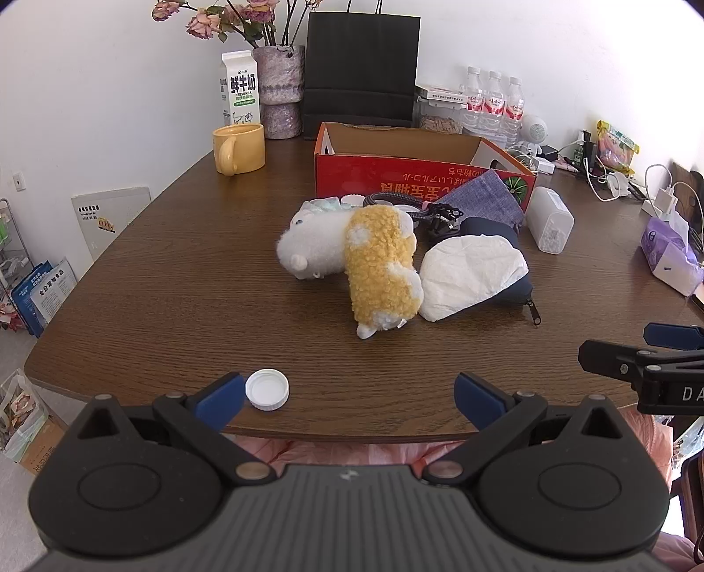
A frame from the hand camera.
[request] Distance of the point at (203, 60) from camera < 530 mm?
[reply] No
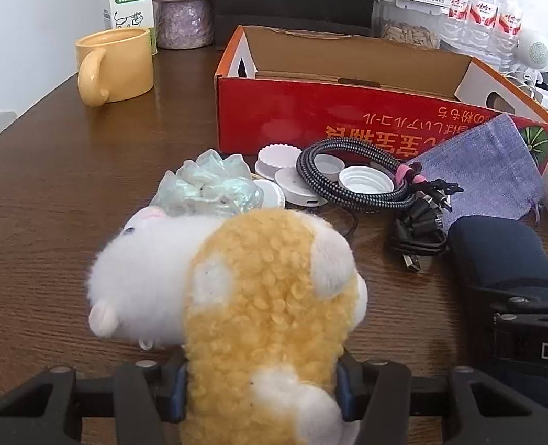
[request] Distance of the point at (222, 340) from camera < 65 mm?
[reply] No
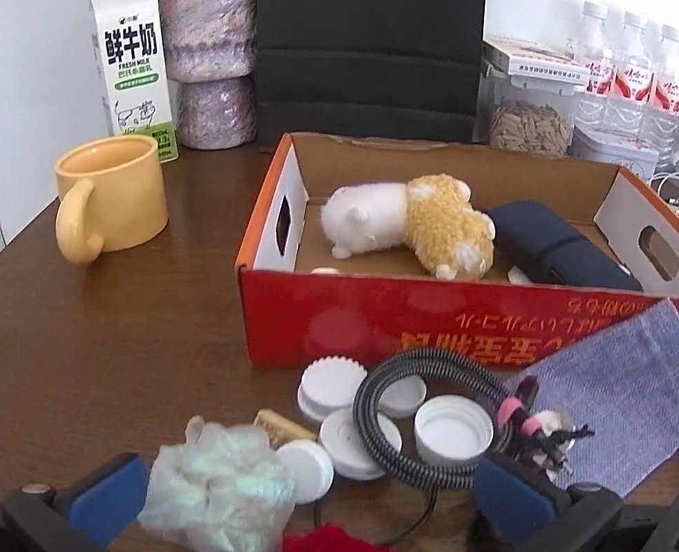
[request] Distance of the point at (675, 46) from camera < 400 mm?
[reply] No
